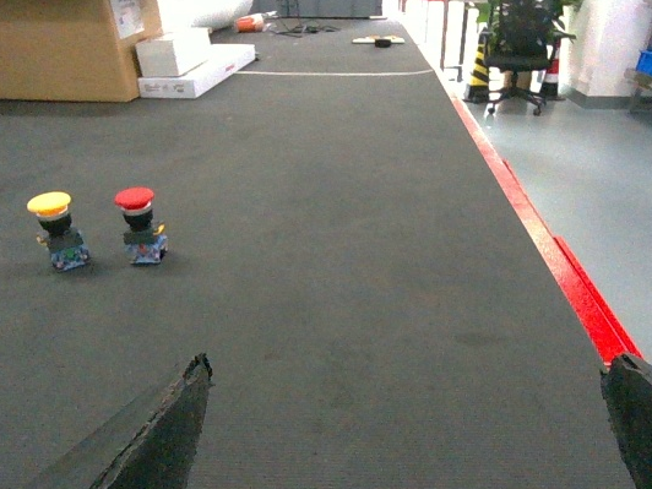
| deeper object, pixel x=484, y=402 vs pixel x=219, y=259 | Pixel x=219, y=259. |
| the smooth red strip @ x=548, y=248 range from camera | 565 millimeters. |
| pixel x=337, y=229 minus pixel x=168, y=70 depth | -580 millimeters. |
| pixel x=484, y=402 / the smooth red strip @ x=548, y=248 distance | 274 millimeters. |
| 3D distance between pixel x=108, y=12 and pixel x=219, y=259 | 810 millimeters. |
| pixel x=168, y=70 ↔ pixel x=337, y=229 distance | 797 millimeters. |
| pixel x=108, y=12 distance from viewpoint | 1085 millimeters. |
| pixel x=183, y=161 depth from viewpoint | 840 millimeters. |
